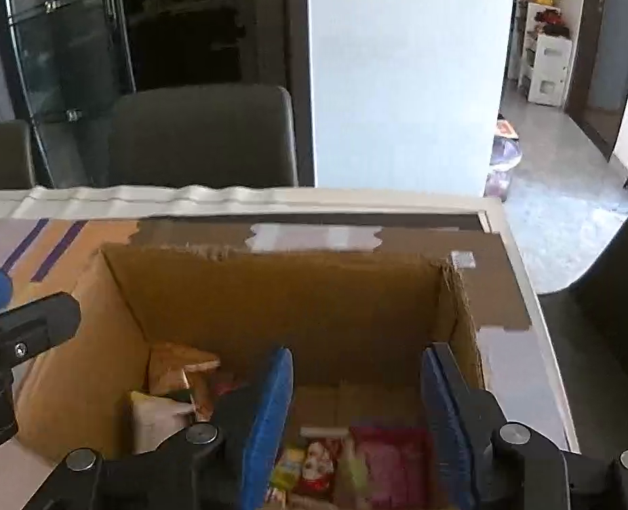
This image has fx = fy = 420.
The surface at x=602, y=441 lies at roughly 473mm from the camera.
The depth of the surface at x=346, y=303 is 262mm.
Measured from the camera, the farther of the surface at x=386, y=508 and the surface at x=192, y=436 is the surface at x=386, y=508.
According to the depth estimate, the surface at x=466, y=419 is 81mm from the camera.
